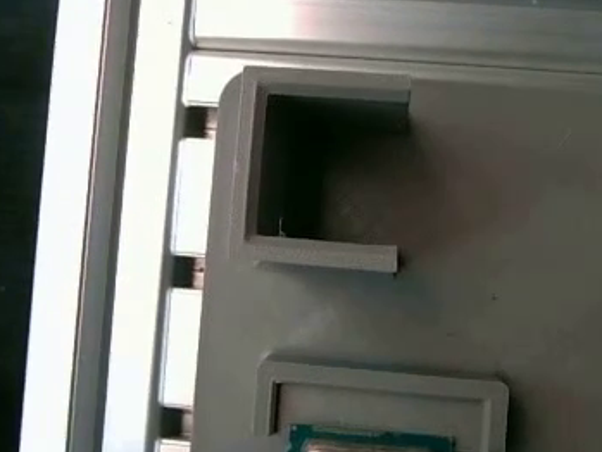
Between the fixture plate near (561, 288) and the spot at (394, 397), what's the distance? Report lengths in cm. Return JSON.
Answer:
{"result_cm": 4.9}
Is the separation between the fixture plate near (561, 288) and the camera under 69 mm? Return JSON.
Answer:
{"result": false}
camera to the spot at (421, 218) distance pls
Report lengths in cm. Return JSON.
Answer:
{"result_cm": 16.8}
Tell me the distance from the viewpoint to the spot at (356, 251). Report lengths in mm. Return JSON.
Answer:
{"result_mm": 131}
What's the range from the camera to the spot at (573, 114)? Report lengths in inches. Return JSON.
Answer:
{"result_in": 6.5}
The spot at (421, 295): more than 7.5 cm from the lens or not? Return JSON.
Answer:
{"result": true}
